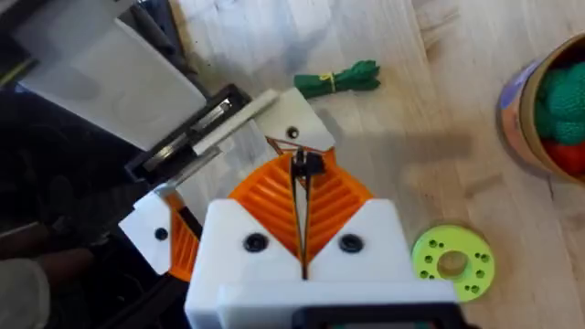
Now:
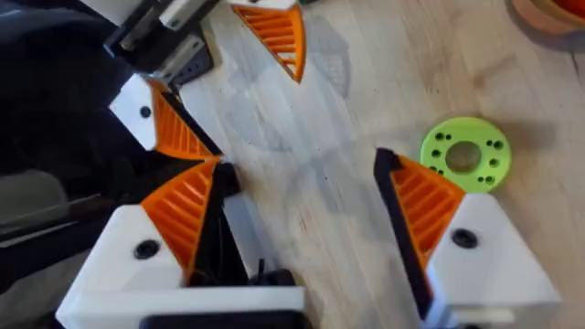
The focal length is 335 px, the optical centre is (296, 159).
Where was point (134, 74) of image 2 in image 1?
[151, 192]
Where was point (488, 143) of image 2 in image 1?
[476, 255]
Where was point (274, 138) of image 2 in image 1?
hidden
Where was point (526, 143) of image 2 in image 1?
[507, 257]
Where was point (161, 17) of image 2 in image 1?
[194, 146]
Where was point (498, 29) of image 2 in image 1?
[489, 150]
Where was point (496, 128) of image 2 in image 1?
[483, 241]
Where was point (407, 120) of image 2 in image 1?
[401, 220]
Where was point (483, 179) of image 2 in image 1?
[469, 288]
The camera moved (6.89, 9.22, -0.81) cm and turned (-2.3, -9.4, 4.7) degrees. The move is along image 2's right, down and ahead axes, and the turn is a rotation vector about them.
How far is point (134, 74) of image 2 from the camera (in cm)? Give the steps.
Same point in image 1: (151, 192)
Lens distortion: small
Corrected for the turn = (151, 192) rotated by (2.3, 9.4, -4.7) degrees = (215, 186)
Shift in y = 186 - 74 = 112 px
Pixels from centre = 186 - 159 = 27 px
Depth = (focal length * move down - pixels from centre * move ahead) / shift = (335 * 9.22 - 27 * (-0.81)) / 112 = (3088.7 - (-21.87)) / 112 = 3110.57 / 112 = 27.8 cm
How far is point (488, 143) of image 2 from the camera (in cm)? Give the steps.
Same point in image 1: (476, 255)
Lens distortion: small
Corrected for the turn = (476, 255) rotated by (2.3, 9.4, -4.7) degrees = (560, 232)
Shift in y = 232 - 143 = 89 px
Pixels from centre = 232 - 159 = 73 px
Depth = (focal length * move down - pixels from centre * move ahead) / shift = (335 * 9.22 - 73 * (-0.81)) / 89 = (3088.7 - (-59.13)) / 89 = 3147.83 / 89 = 35.4 cm
